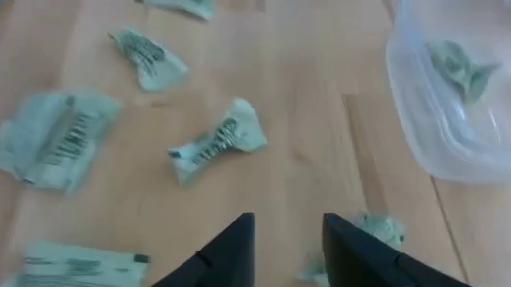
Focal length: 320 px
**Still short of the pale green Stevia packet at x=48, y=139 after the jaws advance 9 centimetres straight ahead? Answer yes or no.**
no

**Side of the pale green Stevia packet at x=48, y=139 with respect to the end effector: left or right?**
In this image, the pale green Stevia packet at x=48, y=139 sits on the gripper's left.

